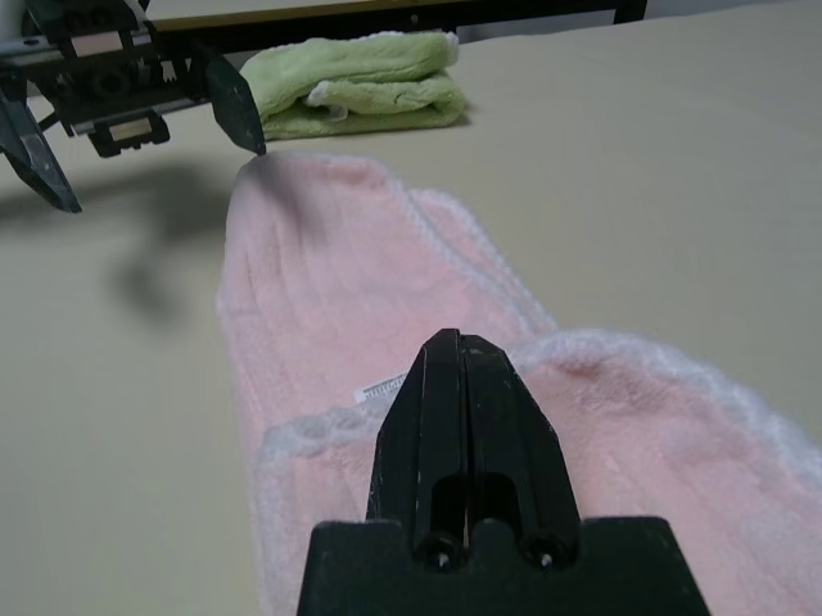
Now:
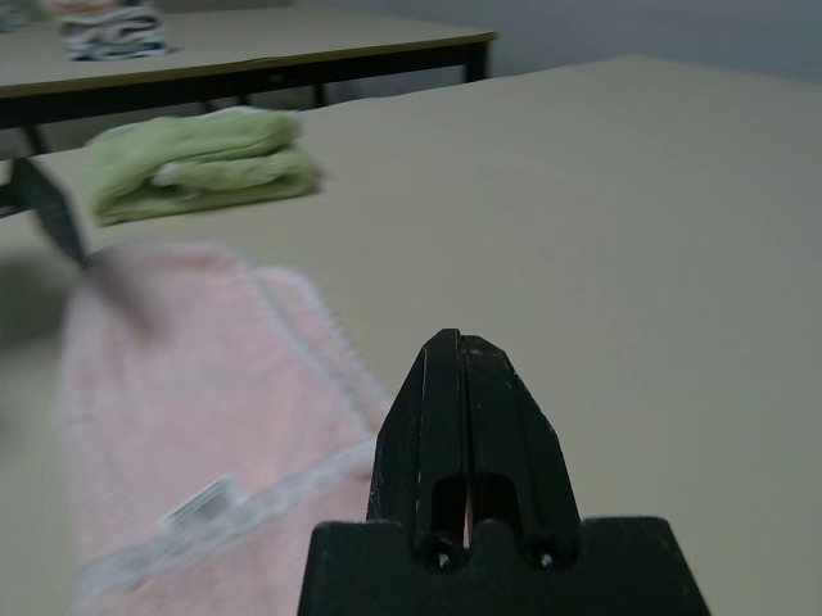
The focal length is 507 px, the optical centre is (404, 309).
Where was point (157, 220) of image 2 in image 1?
[306, 139]
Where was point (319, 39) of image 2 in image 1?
out of view
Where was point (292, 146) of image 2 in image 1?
[444, 73]
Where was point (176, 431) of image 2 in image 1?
[342, 332]
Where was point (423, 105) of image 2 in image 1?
[576, 46]
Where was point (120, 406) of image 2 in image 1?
[284, 302]
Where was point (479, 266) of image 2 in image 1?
[654, 209]
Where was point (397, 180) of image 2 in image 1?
[553, 117]
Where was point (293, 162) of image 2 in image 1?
[445, 89]
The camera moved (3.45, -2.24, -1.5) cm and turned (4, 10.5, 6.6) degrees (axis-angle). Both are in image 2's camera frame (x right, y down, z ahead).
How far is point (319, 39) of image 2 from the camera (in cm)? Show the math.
In image 1: out of view, so can't triangulate
Estimated depth ≈ 126.8 cm
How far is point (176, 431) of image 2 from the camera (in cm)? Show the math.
In image 1: (342, 332)
Lens distortion: small
With the camera's turn undone = (342, 332) rotated by (-4, -10.5, -6.6) degrees = (249, 382)
Shift in x = 249 - 176 = 73 px
Pixels from centre = 249 - 404 = -155 px
Depth = (focal length × move right - pixels from centre × move ahead) / shift = (507 × 3.45 - (-155) × (-1.5)) / 73 = (1749.15 - 232.5) / 73 = 1516.65 / 73 = 20.8 cm
